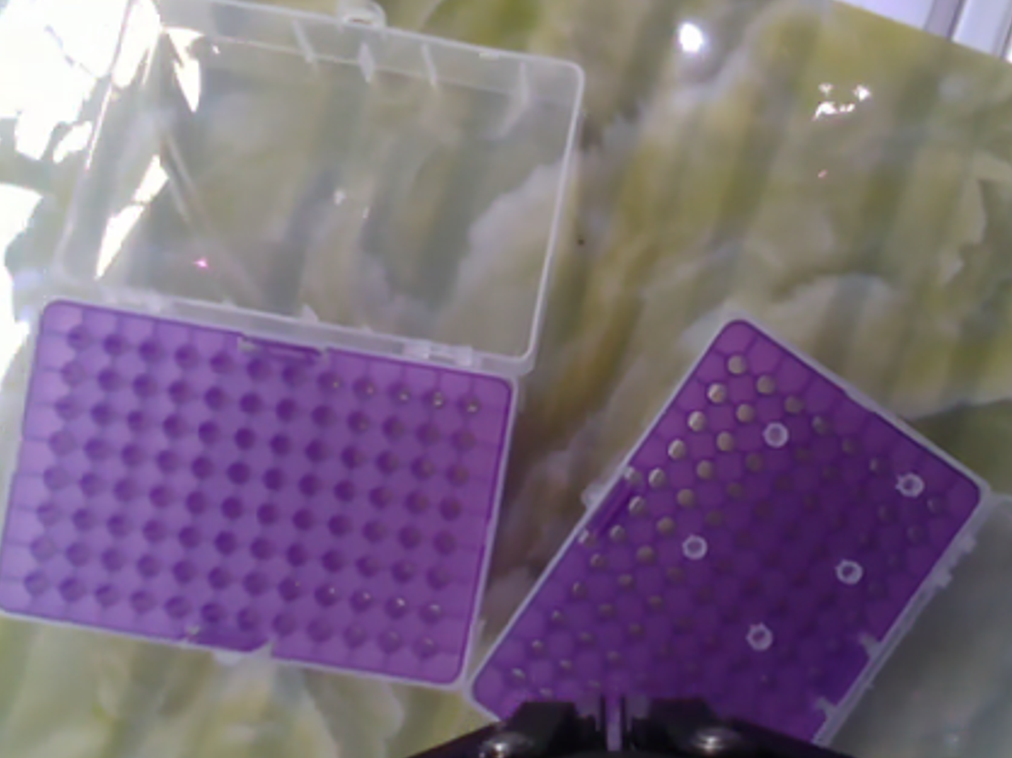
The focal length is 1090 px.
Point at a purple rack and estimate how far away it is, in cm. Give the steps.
Position in the image: (255, 478)
Endpoints: (21, 455), (489, 536)
Size in pixels = √((489 − 21)² + (536 − 455)²) = 475 px
True size ≈ 11.8 cm
Distance = focal length × true size / size in pixels = 1090 × 11.8 / 475 = 27.1 cm
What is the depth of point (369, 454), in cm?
27.6
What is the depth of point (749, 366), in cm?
27.9
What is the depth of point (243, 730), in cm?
32.1
